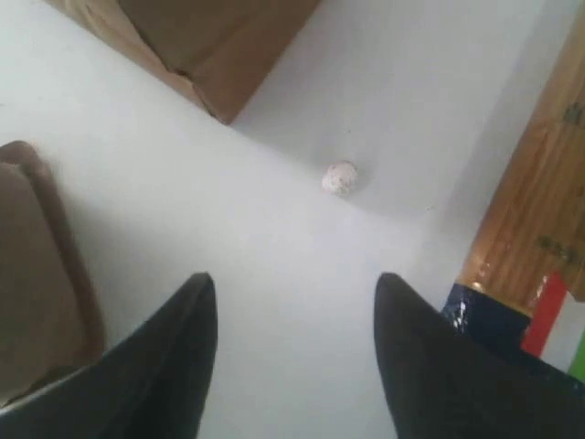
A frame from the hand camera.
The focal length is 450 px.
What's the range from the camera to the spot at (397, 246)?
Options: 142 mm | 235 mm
235 mm
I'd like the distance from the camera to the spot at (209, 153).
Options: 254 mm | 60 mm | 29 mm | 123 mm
254 mm
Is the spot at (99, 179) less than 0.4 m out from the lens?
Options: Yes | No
Yes
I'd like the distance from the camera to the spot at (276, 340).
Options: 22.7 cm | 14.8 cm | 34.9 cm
22.7 cm
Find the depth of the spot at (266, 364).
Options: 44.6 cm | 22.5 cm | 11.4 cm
22.5 cm
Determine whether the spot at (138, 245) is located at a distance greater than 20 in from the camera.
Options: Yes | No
No
